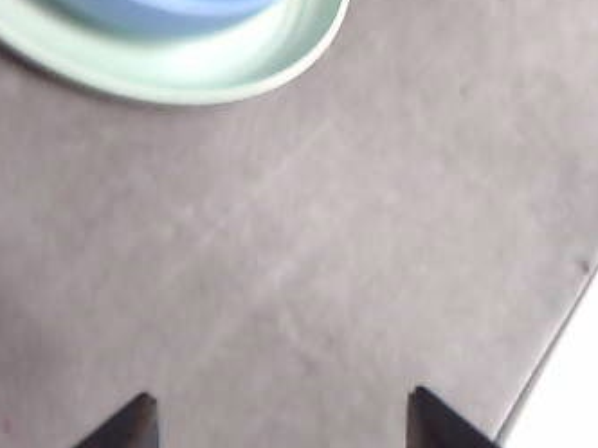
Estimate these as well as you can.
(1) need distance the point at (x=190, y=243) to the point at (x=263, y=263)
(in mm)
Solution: 32 millimetres
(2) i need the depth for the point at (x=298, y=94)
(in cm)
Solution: 38.1 centimetres
